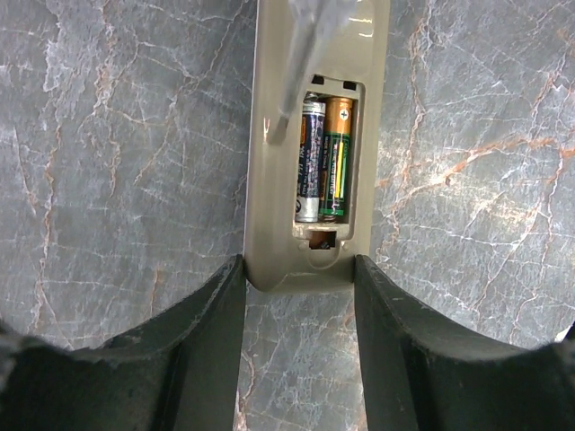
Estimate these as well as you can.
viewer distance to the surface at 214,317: 9.1 centimetres
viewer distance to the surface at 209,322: 8.8 centimetres
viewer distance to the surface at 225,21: 15.8 centimetres
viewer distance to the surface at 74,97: 16.2 centimetres
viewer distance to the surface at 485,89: 15.8 centimetres
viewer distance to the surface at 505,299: 16.5 centimetres
